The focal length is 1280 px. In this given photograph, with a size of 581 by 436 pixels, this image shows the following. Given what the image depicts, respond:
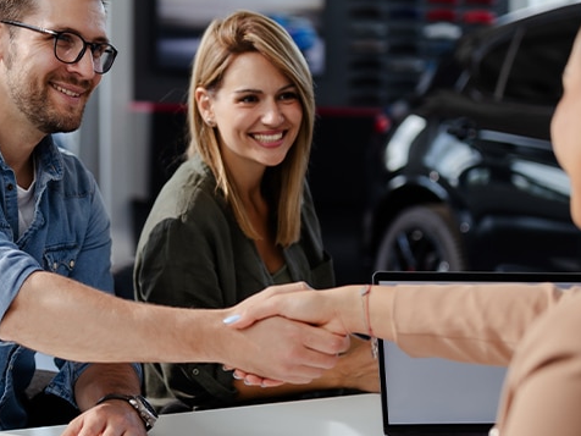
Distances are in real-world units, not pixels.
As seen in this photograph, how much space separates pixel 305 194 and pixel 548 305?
52.1 inches

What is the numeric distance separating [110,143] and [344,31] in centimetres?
207

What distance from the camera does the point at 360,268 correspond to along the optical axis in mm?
7545

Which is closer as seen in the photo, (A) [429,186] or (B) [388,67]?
(A) [429,186]

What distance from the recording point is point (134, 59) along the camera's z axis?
7446 millimetres

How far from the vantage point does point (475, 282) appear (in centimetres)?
192

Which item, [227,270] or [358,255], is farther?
[358,255]

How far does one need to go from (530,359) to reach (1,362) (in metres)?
1.25

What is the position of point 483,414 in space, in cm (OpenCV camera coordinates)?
(31, 32, 214)

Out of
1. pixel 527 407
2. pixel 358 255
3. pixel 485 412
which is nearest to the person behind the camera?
pixel 527 407

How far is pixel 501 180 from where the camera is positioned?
16.4ft

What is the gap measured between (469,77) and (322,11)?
3207mm

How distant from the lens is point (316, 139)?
796 centimetres

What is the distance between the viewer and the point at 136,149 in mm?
7394

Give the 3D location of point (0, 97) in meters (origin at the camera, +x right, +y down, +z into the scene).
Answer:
(-0.52, -0.22, 2.28)

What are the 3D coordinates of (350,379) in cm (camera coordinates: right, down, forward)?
(11, 31, 246)

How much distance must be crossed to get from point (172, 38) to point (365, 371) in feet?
17.5

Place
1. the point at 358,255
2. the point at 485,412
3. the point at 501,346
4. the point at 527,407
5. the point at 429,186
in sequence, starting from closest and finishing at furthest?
the point at 527,407 → the point at 501,346 → the point at 485,412 → the point at 429,186 → the point at 358,255

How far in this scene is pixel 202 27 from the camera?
762 centimetres

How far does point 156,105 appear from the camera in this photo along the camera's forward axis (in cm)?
743

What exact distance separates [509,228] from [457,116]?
616 mm

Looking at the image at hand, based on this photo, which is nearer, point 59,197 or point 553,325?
point 553,325

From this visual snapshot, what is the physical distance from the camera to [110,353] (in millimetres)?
1918
